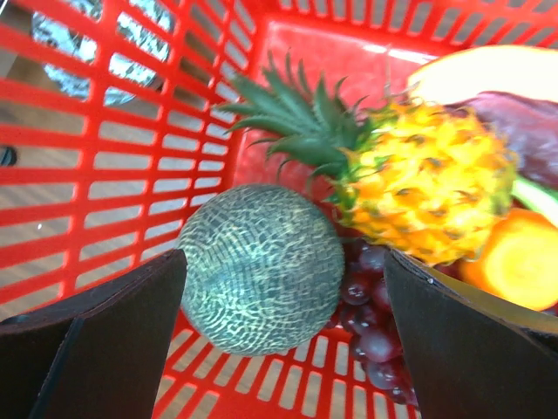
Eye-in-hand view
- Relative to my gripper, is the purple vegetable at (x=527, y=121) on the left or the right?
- right
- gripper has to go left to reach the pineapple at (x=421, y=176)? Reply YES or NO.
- NO
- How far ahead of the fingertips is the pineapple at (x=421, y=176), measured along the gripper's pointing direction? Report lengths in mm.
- 54 millimetres
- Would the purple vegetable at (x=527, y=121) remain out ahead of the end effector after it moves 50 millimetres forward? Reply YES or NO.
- YES
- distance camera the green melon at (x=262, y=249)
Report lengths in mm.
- 197 millimetres
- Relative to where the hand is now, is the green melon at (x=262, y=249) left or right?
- left
